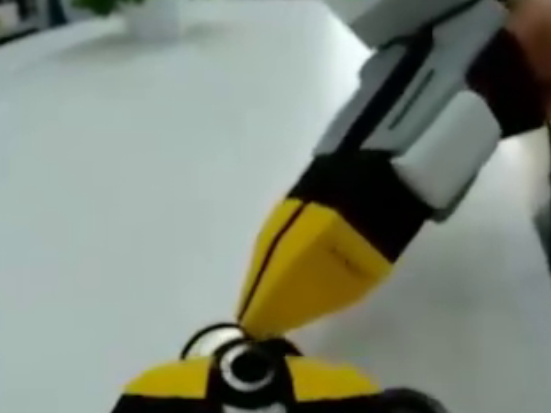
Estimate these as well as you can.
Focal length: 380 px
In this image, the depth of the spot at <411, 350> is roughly 15.2cm.
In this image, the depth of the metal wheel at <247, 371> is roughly 12.4cm.
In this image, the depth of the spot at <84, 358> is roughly 13.6cm.
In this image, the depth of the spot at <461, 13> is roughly 10.8cm.
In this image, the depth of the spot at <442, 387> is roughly 13.6cm.
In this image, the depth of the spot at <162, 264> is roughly 18.8cm.
